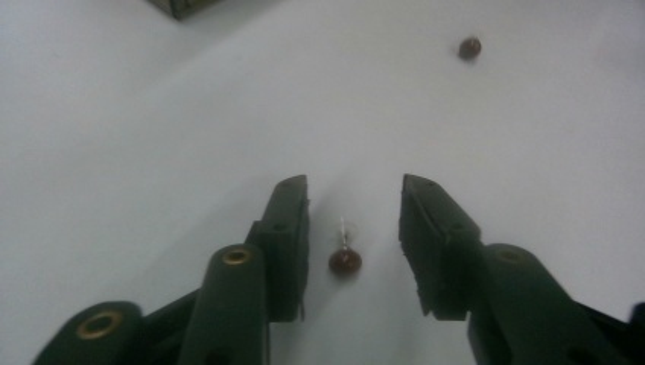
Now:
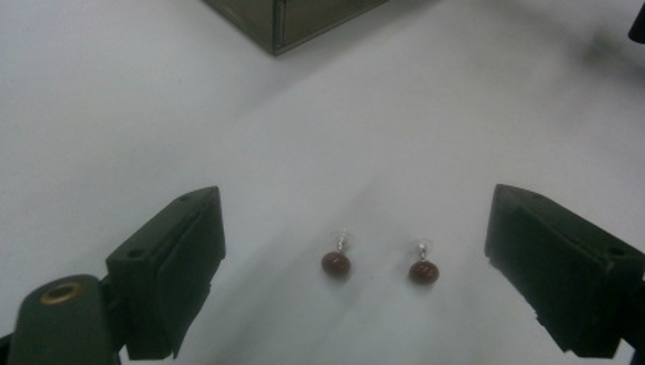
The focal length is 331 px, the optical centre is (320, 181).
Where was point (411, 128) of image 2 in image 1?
[340, 95]
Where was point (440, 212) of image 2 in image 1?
[370, 189]
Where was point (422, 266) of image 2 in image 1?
[342, 256]
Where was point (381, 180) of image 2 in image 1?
[301, 157]
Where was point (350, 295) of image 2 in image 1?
hidden
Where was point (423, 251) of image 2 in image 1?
[345, 237]
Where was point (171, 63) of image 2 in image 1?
[45, 34]
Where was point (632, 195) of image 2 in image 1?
[582, 153]
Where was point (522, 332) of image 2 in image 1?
hidden
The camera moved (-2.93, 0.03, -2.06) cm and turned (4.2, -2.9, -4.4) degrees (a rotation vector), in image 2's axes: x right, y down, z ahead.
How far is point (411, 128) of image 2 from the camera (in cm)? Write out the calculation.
Match in image 1: (340, 95)
Lens distortion: small
Without the rotation = (340, 95) rotated by (-4.2, 2.9, 4.4) degrees = (362, 122)
Disparity in x = 362 - 411 = -49 px
Pixels from centre = 362 - 320 = 42 px
Depth = (focal length · move right - pixels from centre · move ahead) / disparity = (331 · (-2.93) - 42 · (-2.06)) / (-49) = (-969.83 - (-86.52)) / (-49) = -883.31 / (-49) = 18.0 cm
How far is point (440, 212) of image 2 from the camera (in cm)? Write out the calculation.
Match in image 1: (370, 189)
Lens distortion: small
Without the rotation = (370, 189) rotated by (-4.2, 2.9, 4.4) degrees = (386, 218)
Disparity in x = 386 - 440 = -54 px
Pixels from centre = 386 - 320 = 66 px
Depth = (focal length · move right - pixels from centre · move ahead) / disparity = (331 · (-2.93) - 66 · (-2.06)) / (-54) = (-969.83 - (-135.96)) / (-54) = -833.87 / (-54) = 15.4 cm
